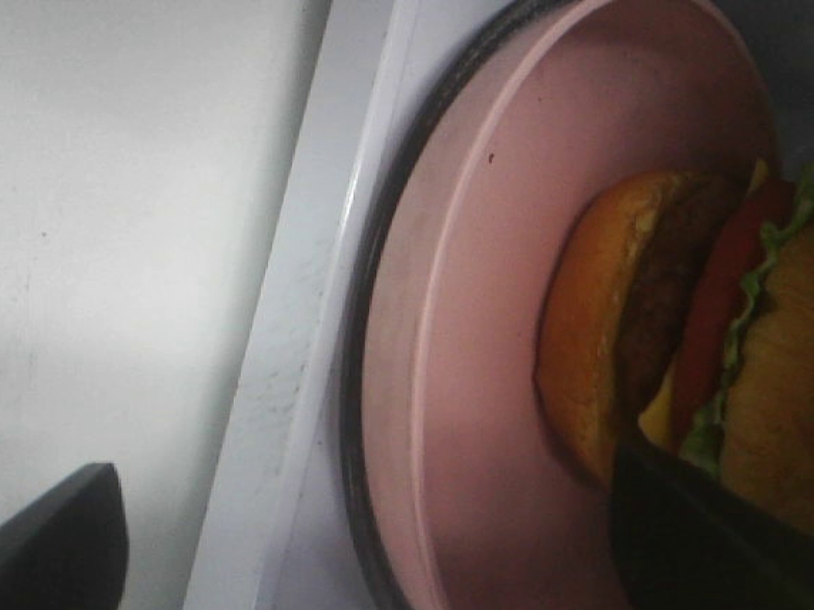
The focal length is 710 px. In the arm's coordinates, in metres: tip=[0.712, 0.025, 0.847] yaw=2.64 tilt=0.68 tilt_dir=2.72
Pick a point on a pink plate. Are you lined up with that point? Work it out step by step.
Pink plate: pixel (612, 89)
Where the gripper would land if lowered straight down: (125, 344)
Offset right in the image ≈ 0.132 m
Offset up in the image ≈ 0.067 m
Image right, in the arm's axes = (cos(yaw), sin(yaw)) = (cos(2.64), sin(2.64)) = (-0.877, 0.481)
Image up, in the arm's axes = (-sin(yaw), cos(yaw)) = (-0.481, -0.877)
Move = offset right · image right + offset up · image up = 0.132 · (-0.877, 0.481) + 0.067 · (-0.481, -0.877) = (-0.148, 0.005) m
New position = tip + move = (0.712, 0.025) + (-0.148, 0.005) = (0.564, 0.030) m
Length of the move = √((-0.148)² + 0.005²) = 0.148 m
Lined up (within 0.02 m)? 0.148 ≥ 0.02, so no
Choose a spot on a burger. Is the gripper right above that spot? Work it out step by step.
Burger: pixel (676, 338)
Where the gripper would land if lowered straight down: (125, 344)
Offset right in the image ≈ 0.106 m
Offset up in the image ≈ 0.006 m
Image right, in the arm's axes = (cos(yaw), sin(yaw)) = (cos(2.64), sin(2.64)) = (-0.877, 0.481)
Image up, in the arm's axes = (-sin(yaw), cos(yaw)) = (-0.481, -0.877)
Move = offset right · image right + offset up · image up = 0.106 · (-0.877, 0.481) + 0.006 · (-0.481, -0.877) = (-0.096, 0.046) m
New position = tip + move = (0.712, 0.025) + (-0.096, 0.046) = (0.616, 0.071) m
Length of the move = √((-0.096)² + 0.046²) = 0.106 m
Lined up (within 0.02 m)? 0.106 ≥ 0.02, so no
